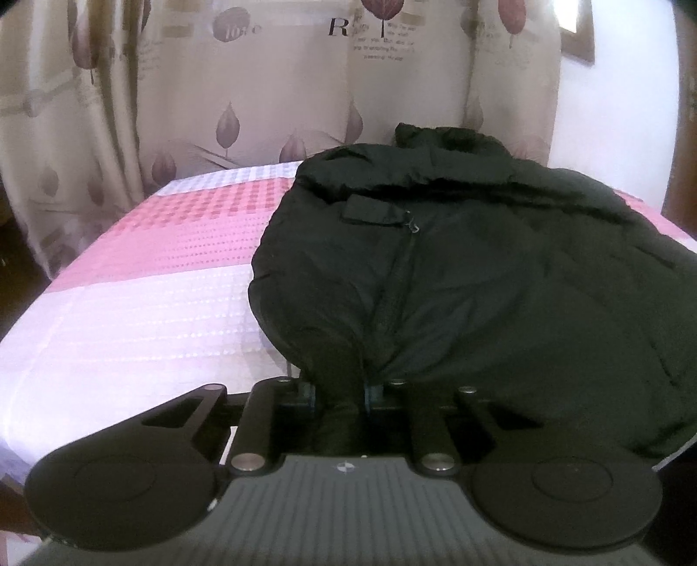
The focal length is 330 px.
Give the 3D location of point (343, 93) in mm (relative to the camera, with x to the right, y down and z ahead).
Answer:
(-6, -375, 535)

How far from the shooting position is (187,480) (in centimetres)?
5.0

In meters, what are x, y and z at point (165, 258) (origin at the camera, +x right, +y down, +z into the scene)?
(-0.189, -0.035, 0.303)

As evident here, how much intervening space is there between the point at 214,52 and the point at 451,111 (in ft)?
1.58

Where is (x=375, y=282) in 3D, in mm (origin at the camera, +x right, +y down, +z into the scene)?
(19, -7, 221)

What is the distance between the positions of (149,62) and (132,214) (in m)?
0.29

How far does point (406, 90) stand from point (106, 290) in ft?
1.90

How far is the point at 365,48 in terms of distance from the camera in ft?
1.47

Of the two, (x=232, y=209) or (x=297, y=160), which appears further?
(x=297, y=160)

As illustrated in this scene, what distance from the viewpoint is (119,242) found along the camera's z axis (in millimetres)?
346

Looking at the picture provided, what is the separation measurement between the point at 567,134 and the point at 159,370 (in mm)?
886

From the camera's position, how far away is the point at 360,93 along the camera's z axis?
519 millimetres

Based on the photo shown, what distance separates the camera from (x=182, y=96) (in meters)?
0.48

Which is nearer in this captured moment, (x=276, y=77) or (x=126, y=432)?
(x=126, y=432)

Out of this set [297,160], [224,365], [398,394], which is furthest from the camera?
[297,160]

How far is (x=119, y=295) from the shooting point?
250mm

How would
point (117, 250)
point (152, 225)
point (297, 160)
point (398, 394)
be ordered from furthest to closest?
point (297, 160) → point (152, 225) → point (117, 250) → point (398, 394)

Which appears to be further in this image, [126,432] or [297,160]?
[297,160]

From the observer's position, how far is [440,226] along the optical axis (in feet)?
1.02

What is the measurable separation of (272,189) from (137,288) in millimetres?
279

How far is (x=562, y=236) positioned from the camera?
299mm

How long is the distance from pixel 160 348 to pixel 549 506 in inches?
8.96

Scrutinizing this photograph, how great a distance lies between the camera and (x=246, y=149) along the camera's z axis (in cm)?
59.7
